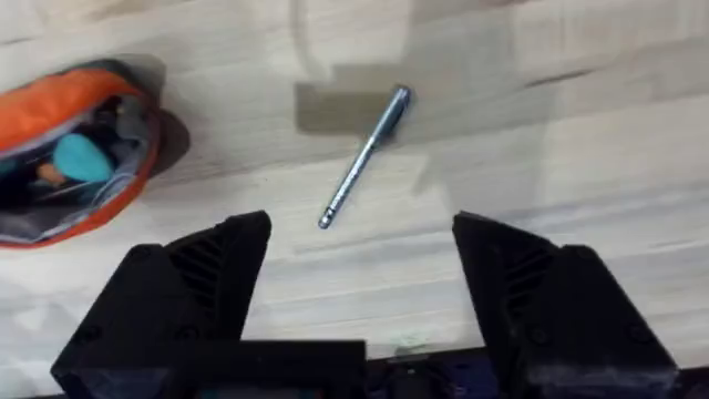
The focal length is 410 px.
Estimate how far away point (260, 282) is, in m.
0.40
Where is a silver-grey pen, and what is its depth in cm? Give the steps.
Pixel: (363, 157)
Edges: (324, 229), (408, 88)
Size in pixels = sqrt((408 - 324)^2 + (229 - 88)^2) = 164 px
True size ≈ 14.1 cm
Depth = focal length * true size / size in pixels = 410 * 14.1 / 164 = 35.2 cm
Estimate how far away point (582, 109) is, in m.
0.31
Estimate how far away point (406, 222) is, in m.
0.36
